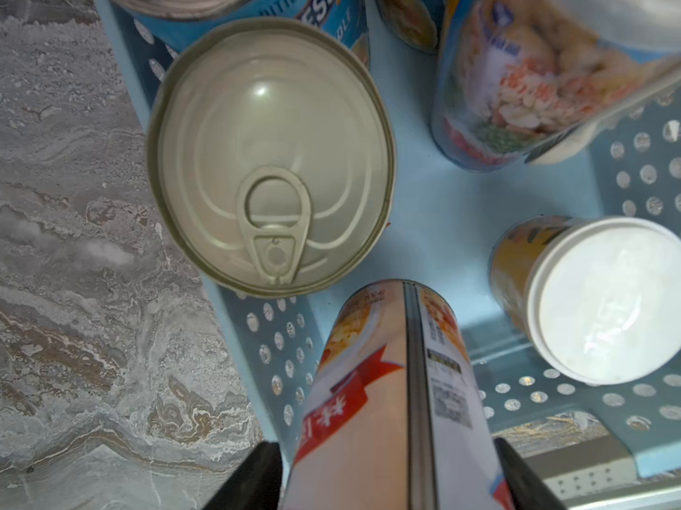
From the wrist camera view, how far is the white-lidded can at (x=597, y=286) from the fingertips? Answer in m. Leave out the unit. Answer: 0.100
